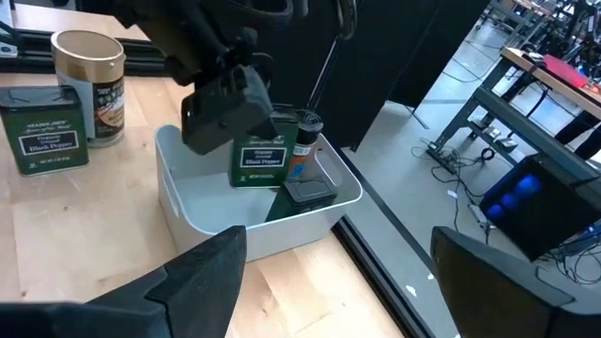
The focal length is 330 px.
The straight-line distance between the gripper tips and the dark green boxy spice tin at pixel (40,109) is 31 cm.
